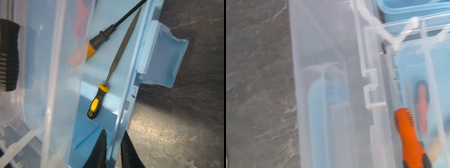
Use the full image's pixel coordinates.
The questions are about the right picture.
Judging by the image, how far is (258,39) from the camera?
424 mm

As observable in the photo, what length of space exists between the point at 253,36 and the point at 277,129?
179mm

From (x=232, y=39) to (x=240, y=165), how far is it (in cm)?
22.5

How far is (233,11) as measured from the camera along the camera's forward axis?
45.7 centimetres

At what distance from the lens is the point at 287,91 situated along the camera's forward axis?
377 millimetres

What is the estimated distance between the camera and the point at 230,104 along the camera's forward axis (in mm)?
406

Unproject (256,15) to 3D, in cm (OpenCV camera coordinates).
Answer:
(-14.7, -12.0, 44.0)

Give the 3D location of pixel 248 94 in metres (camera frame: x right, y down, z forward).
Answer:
(-0.156, 0.023, 0.400)

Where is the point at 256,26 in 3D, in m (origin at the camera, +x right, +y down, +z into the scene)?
(-0.146, -0.098, 0.433)

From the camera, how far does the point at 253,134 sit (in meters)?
0.376

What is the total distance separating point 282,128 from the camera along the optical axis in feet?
1.186

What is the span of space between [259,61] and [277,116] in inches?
4.26

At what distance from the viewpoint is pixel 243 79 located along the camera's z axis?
1.350 ft

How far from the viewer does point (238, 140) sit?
382mm

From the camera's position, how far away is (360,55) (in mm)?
96
